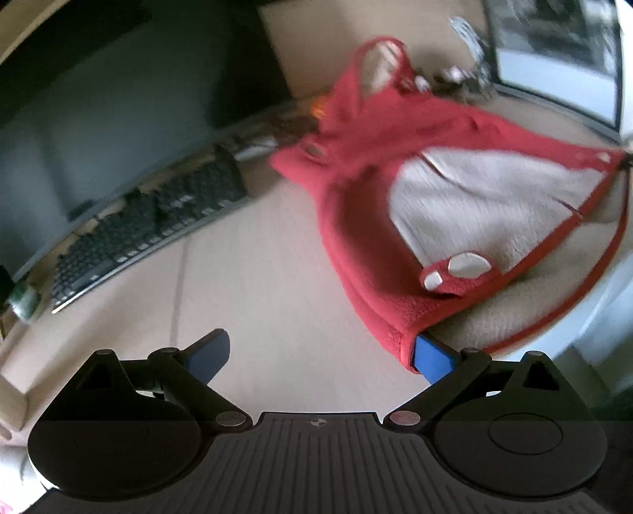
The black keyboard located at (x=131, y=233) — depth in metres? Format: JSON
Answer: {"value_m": 0.412}
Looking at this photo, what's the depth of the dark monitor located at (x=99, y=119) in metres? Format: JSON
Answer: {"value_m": 0.369}
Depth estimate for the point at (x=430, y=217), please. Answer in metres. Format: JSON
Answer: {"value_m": 0.256}
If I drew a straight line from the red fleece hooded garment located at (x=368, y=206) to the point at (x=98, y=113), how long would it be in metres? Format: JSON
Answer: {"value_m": 0.487}
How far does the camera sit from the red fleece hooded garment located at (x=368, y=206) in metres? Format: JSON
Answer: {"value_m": 0.286}
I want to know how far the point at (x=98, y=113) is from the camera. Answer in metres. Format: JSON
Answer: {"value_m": 0.363}
